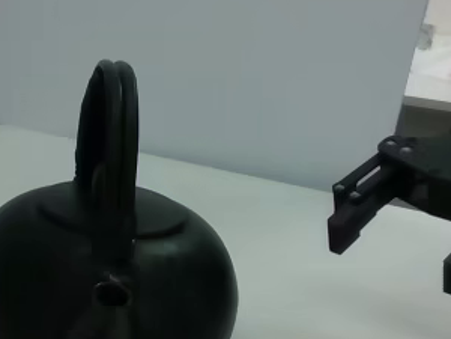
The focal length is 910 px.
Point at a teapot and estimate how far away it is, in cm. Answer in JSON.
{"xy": [101, 296], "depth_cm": 38.3}
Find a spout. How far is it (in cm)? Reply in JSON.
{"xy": [101, 336], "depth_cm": 38.5}
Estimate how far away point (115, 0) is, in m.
0.840
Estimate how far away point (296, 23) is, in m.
0.804
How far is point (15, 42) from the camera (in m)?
0.876
